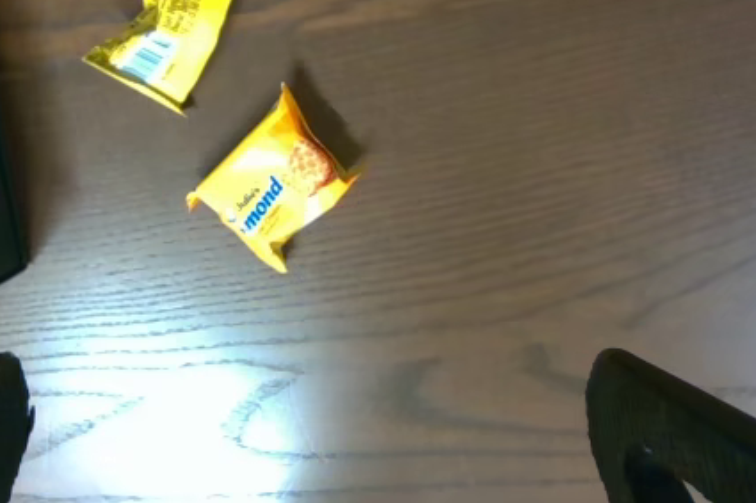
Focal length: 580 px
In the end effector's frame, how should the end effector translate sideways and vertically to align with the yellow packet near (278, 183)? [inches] The gripper should go 0.4in left and 1.7in down.
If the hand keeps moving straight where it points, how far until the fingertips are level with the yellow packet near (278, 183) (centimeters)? 17.8cm more.
